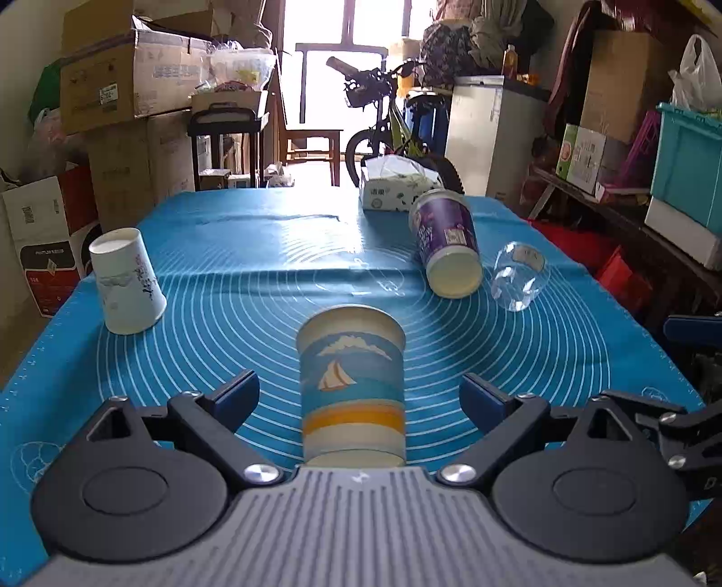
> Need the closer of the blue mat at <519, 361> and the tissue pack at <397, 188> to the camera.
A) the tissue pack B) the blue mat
B
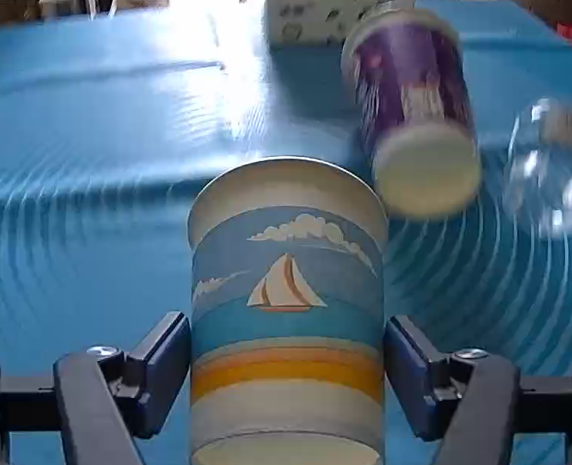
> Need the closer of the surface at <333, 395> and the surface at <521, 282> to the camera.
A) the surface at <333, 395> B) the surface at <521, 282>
A
